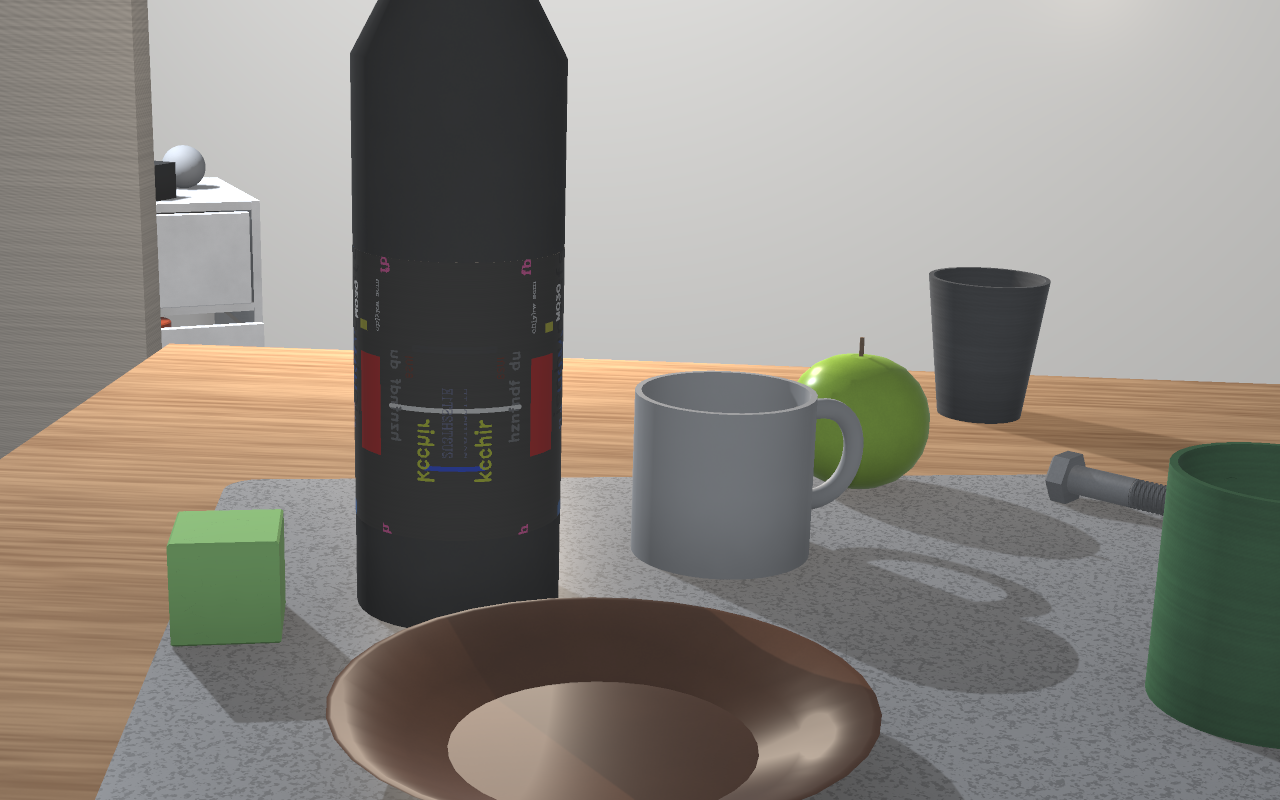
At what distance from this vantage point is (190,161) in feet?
8.573

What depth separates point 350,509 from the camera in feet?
2.801

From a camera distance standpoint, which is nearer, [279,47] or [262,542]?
[262,542]

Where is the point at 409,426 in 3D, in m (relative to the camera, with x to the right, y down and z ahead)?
(-0.093, 0.011, 0.681)

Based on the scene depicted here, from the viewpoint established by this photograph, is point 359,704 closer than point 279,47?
Yes

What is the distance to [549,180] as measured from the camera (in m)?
0.676

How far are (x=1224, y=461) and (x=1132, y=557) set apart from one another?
0.154 m

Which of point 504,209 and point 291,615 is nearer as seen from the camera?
point 504,209

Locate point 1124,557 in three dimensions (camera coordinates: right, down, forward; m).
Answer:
(0.234, 0.076, 0.816)

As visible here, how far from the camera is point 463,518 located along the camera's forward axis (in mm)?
688

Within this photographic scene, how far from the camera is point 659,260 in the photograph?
14.279ft

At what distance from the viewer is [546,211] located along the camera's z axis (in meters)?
0.677

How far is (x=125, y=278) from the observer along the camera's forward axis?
2066 millimetres

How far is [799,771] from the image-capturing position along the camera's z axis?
22.00 inches

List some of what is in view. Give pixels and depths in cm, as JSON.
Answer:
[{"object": "block", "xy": [226, 577], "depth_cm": 67.2}, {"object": "bolt", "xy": [1100, 485], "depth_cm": 88.1}]

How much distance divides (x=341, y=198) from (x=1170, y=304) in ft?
7.182

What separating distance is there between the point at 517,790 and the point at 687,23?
3786 mm

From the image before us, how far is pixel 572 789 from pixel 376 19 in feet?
1.010
